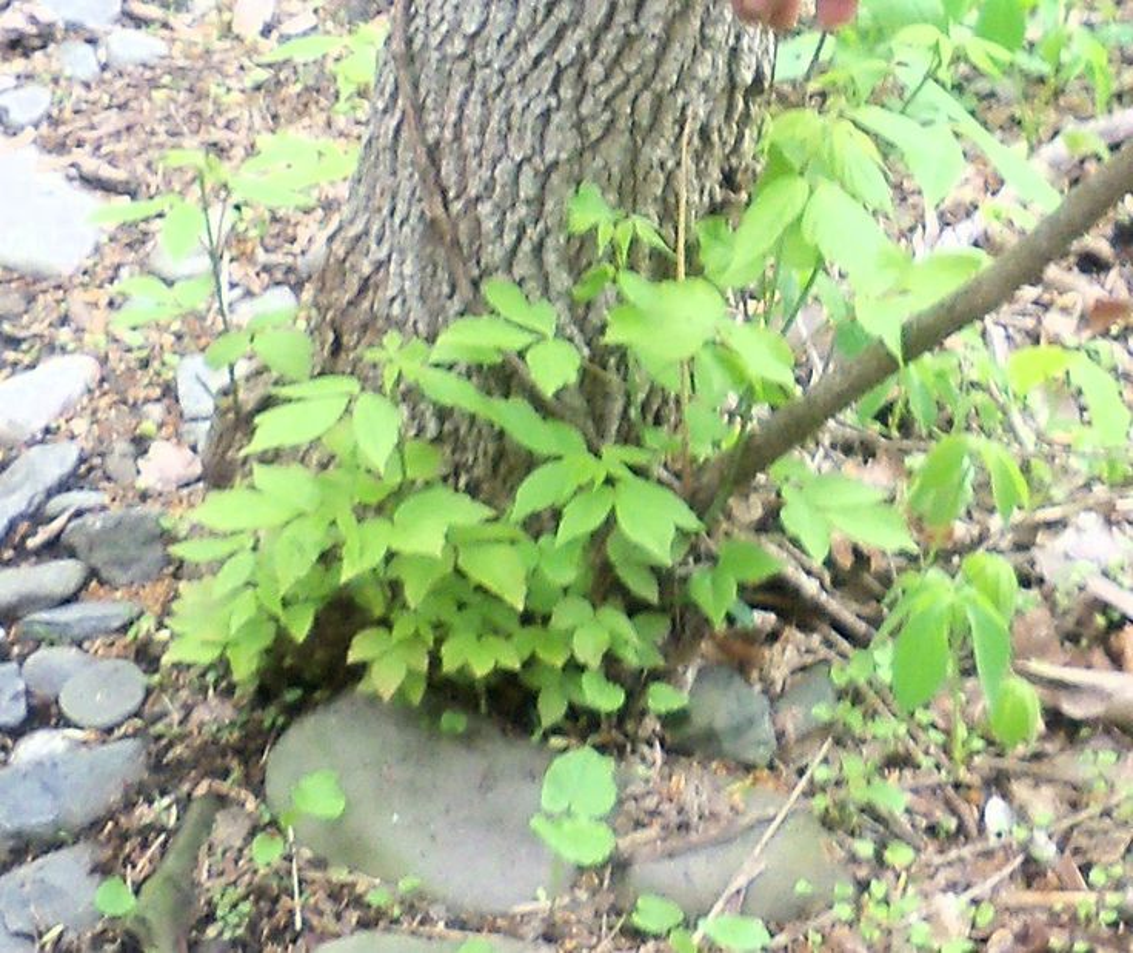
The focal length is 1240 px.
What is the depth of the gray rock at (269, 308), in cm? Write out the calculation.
Endpoints: (231, 310), (298, 301)
Real size ≈ 16.3 cm
Size in pixels = sqrt((298 - 231)^2 + (310 - 301)^2) = 68 px
Depth = focal length * real size / size in pixels = 1240 * 16.3 / 68 = 297.2 cm
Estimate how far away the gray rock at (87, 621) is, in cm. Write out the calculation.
Endpoints: (19, 634), (139, 605)
Real size ≈ 23.2 cm
Size in pixels = sqrt((139 - 19)^2 + (634 - 605)^2) = 123 px
Depth = focal length * real size / size in pixels = 1240 * 23.2 / 123 = 233.9 cm
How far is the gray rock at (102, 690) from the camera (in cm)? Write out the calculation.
Endpoints: (58, 694), (146, 694)
Real size ≈ 15.8 cm
Size in pixels = 146 - 58 = 88 px
Depth = focal length * real size / size in pixels = 1240 * 15.8 / 88 = 222.6 cm
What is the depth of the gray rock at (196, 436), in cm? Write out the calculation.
Endpoints: (197, 420), (197, 453)
Real size ≈ 7.3 cm
Size in pixels = 453 - 420 = 33 px
Depth = focal length * real size / size in pixels = 1240 * 7.3 / 33 = 274.3 cm
